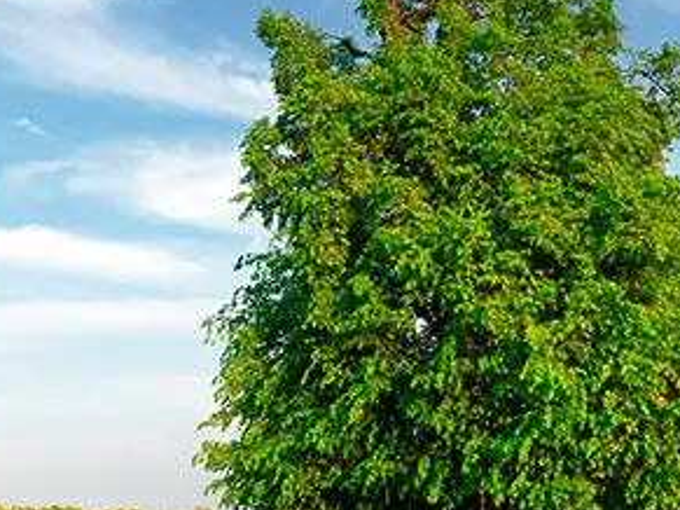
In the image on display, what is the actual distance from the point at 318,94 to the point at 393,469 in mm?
8053

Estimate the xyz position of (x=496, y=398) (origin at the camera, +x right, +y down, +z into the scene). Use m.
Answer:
(2.92, 2.67, 21.54)

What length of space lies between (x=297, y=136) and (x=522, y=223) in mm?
6358

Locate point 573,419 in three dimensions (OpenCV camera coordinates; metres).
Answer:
(4.08, 2.86, 20.24)

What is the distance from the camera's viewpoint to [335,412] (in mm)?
22106

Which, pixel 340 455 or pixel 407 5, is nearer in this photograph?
pixel 340 455

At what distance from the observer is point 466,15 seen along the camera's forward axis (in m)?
27.1

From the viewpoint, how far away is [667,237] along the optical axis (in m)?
22.6

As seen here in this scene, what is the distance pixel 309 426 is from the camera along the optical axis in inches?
878

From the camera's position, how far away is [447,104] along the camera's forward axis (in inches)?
935

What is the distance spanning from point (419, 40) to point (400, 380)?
904cm

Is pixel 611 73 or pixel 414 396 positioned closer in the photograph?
pixel 414 396

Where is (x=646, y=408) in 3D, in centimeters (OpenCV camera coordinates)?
(550, 273, 2089)

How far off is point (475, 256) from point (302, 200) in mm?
3822

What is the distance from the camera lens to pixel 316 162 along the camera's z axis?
23.4 metres

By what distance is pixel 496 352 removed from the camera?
2143 cm

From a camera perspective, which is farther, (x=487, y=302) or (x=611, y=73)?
(x=611, y=73)

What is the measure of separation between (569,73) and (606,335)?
20.7 ft

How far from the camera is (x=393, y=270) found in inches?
846

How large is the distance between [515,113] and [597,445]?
7048 millimetres

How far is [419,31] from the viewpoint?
1120 inches
